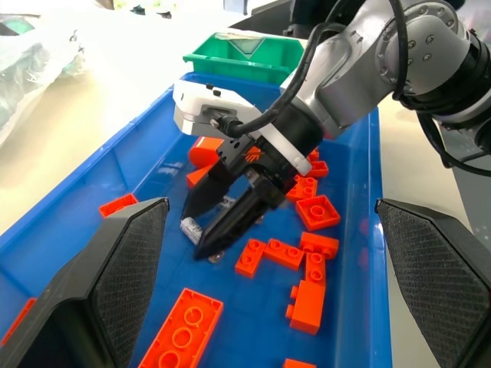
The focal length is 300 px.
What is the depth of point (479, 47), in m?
0.198
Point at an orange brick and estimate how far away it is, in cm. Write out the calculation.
Position in the image: (248, 264)
Endpoints: (242, 275), (258, 241)
Size in pixels = √((258 − 242)² + (275 − 241)²) = 38 px
True size ≈ 3.0 cm
Distance from the camera = focal length × true size / size in pixels = 300 × 3.0 / 38 = 23.7 cm
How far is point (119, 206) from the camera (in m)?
0.253
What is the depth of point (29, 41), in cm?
40.3
